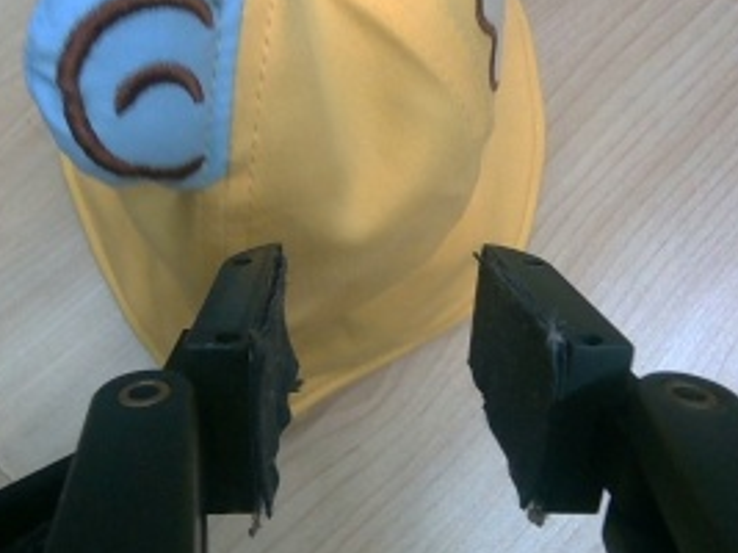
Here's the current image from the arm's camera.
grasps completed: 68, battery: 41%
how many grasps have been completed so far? 68 grasps have been completed.
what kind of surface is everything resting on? it's a light surface with a wood grain pattern.
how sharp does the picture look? a bit soft and low-res
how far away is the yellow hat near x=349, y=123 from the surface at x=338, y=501 132 mm
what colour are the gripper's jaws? the gripper's jaws are black.
